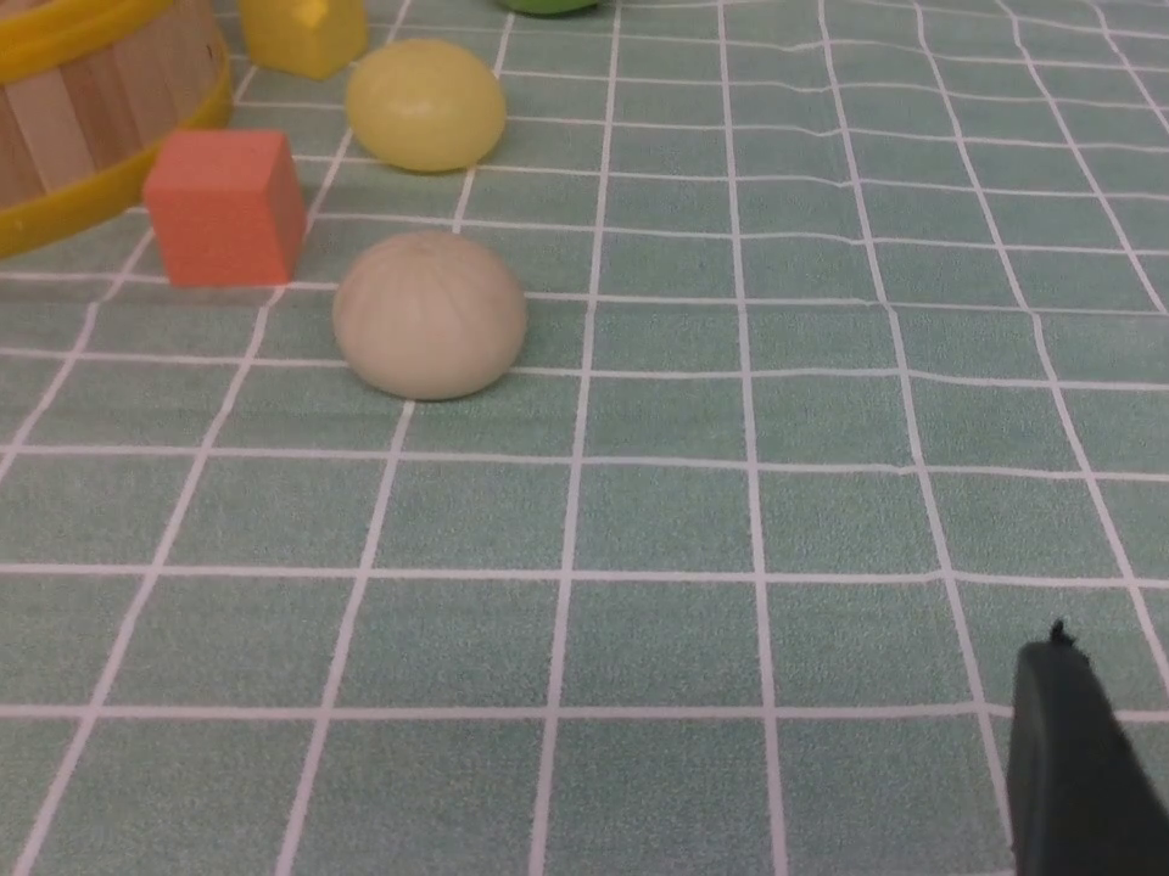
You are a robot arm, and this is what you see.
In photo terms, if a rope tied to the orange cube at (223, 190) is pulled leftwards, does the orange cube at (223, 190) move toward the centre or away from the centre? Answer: Away from the centre.
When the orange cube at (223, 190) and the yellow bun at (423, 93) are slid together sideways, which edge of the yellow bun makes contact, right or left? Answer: Left.
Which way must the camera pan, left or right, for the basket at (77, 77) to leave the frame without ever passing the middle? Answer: Right.
